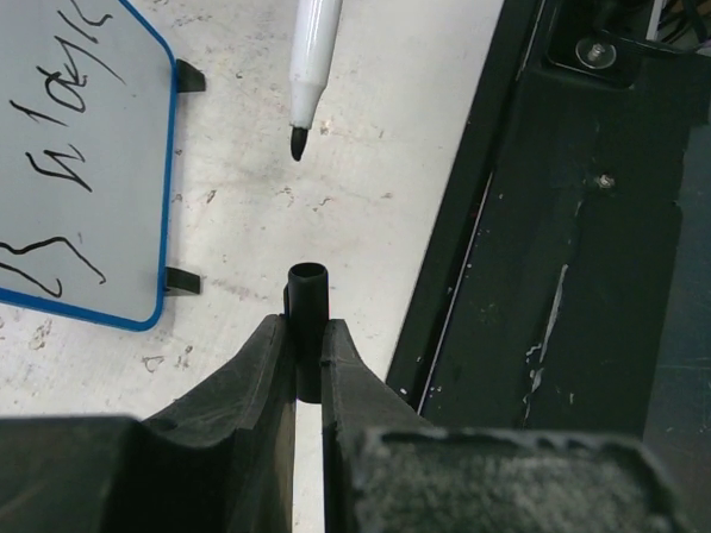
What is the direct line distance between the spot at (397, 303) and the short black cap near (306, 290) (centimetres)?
22
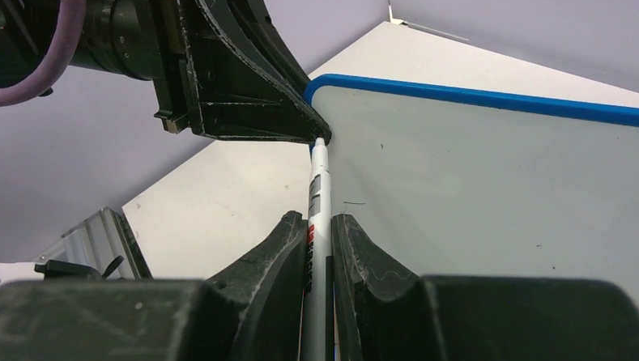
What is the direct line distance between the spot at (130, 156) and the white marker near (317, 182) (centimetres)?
60
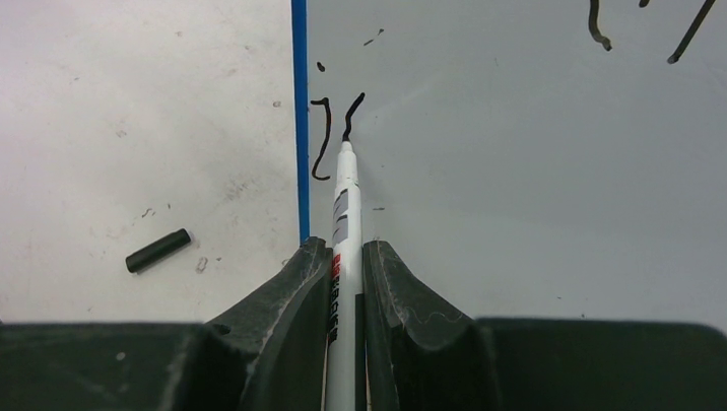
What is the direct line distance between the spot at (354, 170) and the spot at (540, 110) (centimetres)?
7
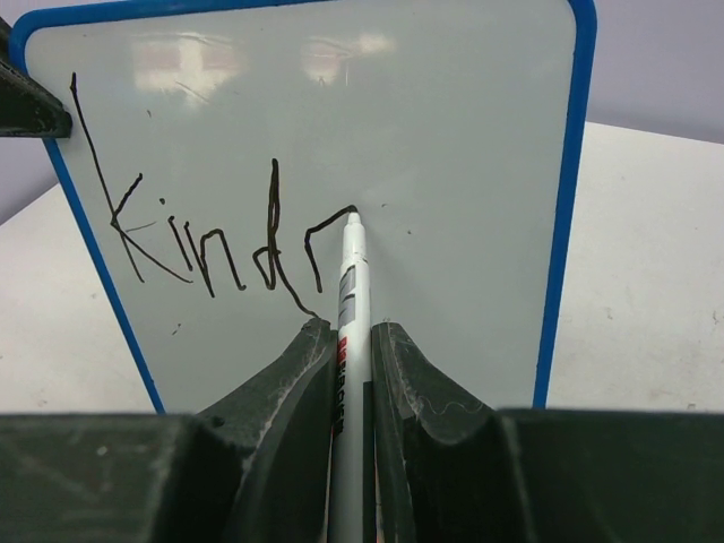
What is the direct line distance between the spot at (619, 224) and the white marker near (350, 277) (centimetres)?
40
